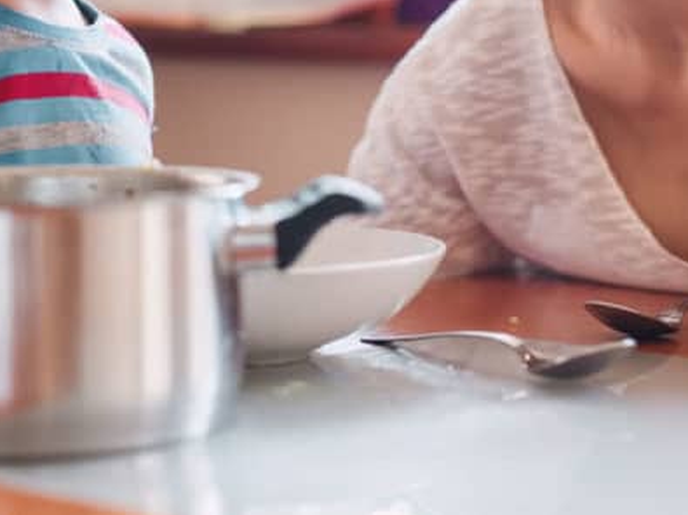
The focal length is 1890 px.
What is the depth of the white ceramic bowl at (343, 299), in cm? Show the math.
Edges: (244, 357), (443, 242)
Real size ~ 11.5 cm
Apparent size = sqrt((443 - 244)**2 + (357 - 242)**2) = 230 px
Depth = focal length * real size / apparent size = 1890 * 11.5 / 230 = 94.5 cm
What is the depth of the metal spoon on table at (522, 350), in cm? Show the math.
Edges: (360, 341), (628, 355)
Real size ~ 12.9 cm
Apparent size = sqrt((628 - 360)**2 + (355 - 341)**2) = 268 px
Depth = focal length * real size / apparent size = 1890 * 12.9 / 268 = 91.0 cm
